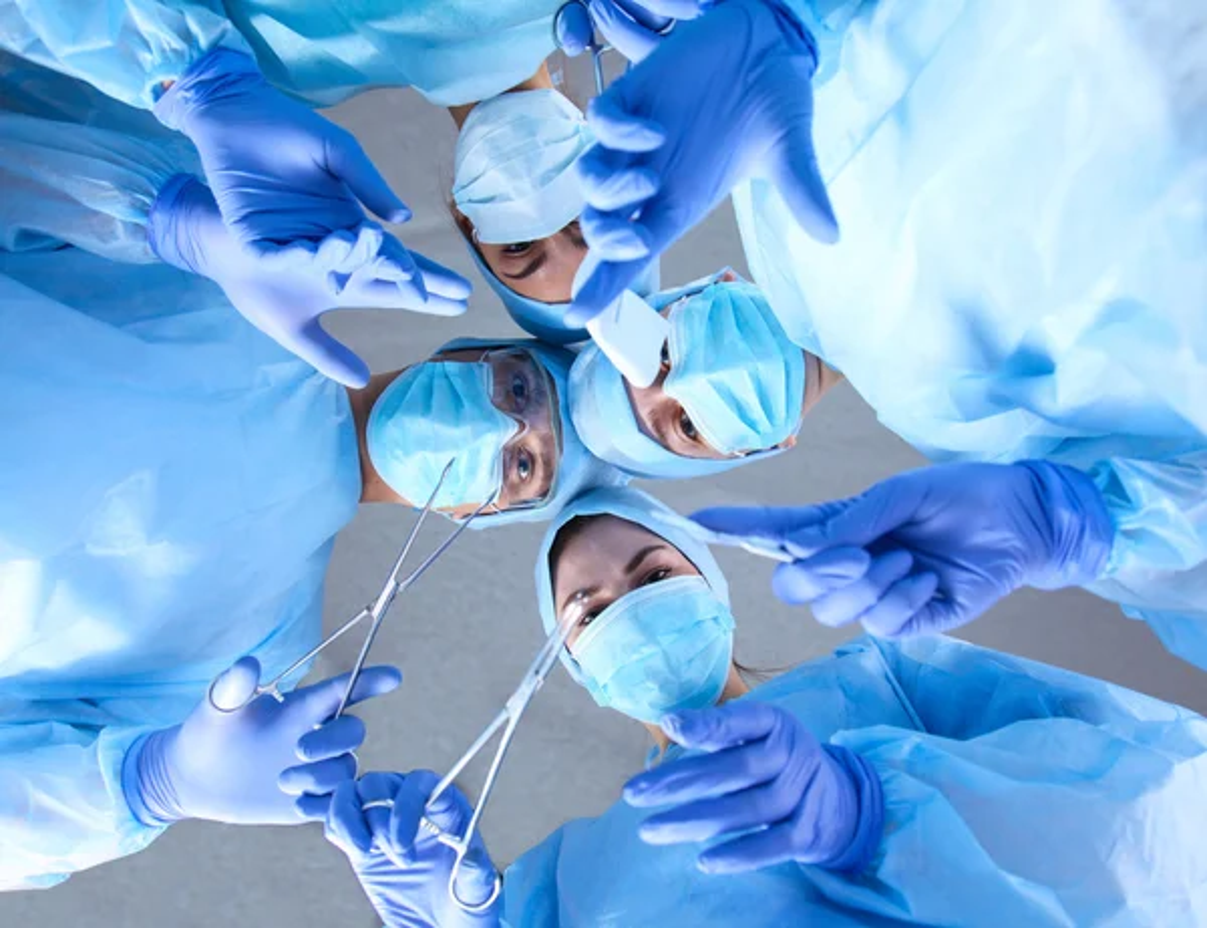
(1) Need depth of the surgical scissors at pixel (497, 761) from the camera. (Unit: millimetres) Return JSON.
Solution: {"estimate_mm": 906}
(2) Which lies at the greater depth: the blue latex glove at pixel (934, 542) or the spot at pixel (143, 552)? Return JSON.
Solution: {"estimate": "spot at pixel (143, 552)"}
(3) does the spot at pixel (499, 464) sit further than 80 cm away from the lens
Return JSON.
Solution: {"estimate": true}
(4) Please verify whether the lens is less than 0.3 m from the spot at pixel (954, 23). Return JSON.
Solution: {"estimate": false}
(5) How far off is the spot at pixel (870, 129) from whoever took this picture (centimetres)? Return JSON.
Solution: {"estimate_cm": 81.4}
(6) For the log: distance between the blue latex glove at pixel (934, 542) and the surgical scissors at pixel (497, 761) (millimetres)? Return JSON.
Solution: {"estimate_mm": 305}
